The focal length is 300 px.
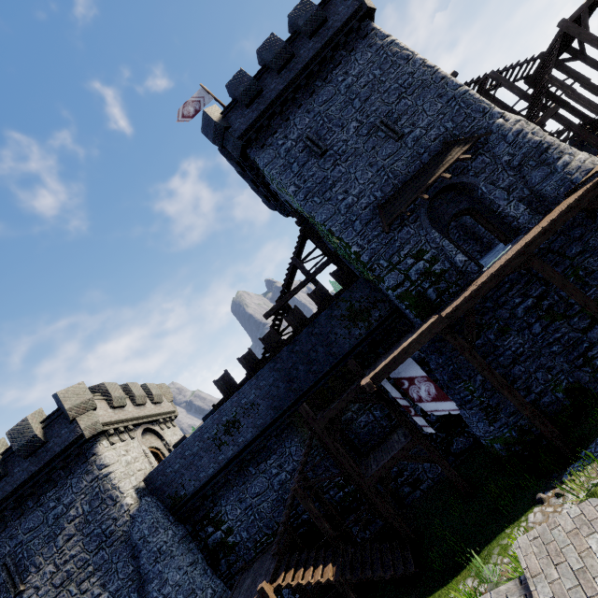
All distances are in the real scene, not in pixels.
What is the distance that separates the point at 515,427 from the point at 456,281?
20.8 ft

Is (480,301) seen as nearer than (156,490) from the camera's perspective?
Yes

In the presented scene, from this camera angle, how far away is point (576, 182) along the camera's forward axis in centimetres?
1264

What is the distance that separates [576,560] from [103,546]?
20.8 m

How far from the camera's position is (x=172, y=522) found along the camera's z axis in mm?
16375

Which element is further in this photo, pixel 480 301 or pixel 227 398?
pixel 227 398

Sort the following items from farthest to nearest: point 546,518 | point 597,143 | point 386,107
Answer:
point 597,143, point 386,107, point 546,518

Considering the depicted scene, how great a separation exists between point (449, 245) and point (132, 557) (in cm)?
2220

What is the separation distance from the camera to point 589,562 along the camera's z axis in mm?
2662

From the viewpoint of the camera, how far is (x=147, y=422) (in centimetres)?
2203

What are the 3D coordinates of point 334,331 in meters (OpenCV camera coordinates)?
(2.05, 1.83, 17.00)

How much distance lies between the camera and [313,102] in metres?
16.8

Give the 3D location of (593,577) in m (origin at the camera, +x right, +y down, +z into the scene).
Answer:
(2.51, 2.37, 2.54)

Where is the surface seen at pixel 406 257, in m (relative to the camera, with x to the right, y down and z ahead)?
(5.30, -2.04, 14.69)

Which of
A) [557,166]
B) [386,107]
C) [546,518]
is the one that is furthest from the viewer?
[386,107]

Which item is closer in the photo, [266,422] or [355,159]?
[355,159]

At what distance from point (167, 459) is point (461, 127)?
23.9 m

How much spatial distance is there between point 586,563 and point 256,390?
619 inches

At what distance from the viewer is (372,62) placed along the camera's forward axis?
1617 centimetres

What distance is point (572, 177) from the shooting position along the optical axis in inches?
503

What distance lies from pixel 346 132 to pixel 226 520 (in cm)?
2255

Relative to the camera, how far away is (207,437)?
683 inches

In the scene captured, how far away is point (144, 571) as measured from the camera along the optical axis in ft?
48.9
